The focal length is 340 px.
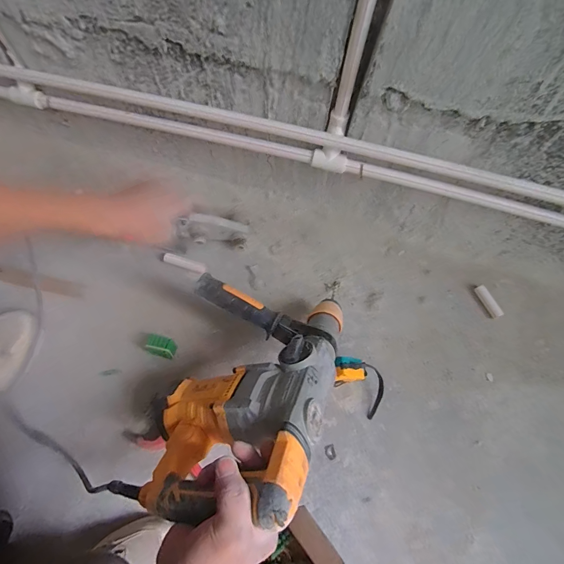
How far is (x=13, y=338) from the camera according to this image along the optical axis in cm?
56.4

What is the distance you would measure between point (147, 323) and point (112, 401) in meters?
0.141

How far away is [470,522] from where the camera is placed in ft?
1.712

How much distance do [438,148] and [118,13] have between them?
0.488 m

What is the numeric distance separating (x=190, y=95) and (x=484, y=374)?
70.1cm

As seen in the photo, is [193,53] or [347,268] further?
[347,268]

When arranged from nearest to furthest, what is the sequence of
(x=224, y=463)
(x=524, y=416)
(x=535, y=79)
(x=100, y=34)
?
(x=224, y=463)
(x=535, y=79)
(x=100, y=34)
(x=524, y=416)

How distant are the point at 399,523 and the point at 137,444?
0.419m

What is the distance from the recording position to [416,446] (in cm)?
56.0

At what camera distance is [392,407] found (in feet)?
1.930

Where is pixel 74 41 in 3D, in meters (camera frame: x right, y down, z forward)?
(-0.315, -0.366, 0.522)

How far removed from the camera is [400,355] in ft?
2.072

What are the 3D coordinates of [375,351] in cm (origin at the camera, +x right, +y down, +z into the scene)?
(17.2, 12.9, 63.0)

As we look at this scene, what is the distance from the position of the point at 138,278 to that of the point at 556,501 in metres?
0.802

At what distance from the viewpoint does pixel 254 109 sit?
54.0cm

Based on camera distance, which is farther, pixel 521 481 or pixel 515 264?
pixel 515 264

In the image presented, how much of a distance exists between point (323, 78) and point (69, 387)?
24.29 inches

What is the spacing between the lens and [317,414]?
15.56 inches

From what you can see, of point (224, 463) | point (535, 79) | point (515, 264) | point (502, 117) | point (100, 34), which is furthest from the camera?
point (515, 264)

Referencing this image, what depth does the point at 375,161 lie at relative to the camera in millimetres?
560

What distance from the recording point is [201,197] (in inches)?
19.47

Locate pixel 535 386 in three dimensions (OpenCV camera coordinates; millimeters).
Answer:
(453, 186, 612)

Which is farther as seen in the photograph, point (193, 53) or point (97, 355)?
point (97, 355)
